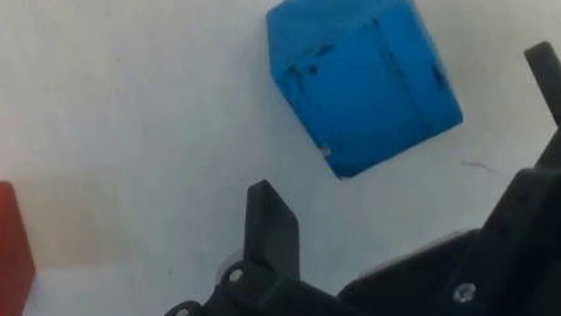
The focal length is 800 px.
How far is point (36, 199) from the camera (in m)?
0.338
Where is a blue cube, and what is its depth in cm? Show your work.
Location: (363, 59)
Opposite edges: (286, 100), (426, 30)
Apparent span = √((426 - 286)² + (100 - 30)²) = 157 px
Real span ≈ 4.9 cm
Distance = focal length × real span / apparent span = 800 × 4.9 / 157 = 25.0 cm
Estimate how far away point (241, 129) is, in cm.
32.2
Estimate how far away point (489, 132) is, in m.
0.331
